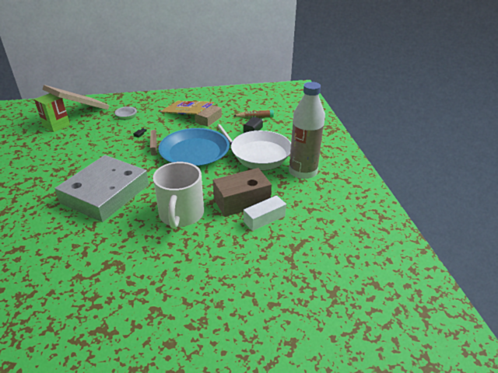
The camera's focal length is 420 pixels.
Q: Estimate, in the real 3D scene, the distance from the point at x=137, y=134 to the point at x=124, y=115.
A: ~0.113m
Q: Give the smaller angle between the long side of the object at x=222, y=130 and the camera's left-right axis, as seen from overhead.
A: ~67 deg
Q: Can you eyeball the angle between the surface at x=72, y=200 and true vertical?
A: ~1 deg
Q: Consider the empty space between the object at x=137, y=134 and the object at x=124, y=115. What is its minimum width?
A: ~0.063m
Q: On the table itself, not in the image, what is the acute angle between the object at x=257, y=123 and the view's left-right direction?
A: ~61 deg
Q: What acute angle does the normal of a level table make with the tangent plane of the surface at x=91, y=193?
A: ~90 deg
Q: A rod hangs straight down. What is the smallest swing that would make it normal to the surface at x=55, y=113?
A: ~90 deg
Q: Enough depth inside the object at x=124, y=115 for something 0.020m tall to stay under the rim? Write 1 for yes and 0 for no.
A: 0
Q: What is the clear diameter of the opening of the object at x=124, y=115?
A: ~0.042m
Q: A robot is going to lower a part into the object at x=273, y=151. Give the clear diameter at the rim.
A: ~0.125m
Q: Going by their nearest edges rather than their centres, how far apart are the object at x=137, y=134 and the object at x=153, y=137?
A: ~0.026m
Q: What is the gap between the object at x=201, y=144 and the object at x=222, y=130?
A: ~0.014m
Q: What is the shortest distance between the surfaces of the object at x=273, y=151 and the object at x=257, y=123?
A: ~0.020m
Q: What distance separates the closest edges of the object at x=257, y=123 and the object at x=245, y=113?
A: ~0.020m
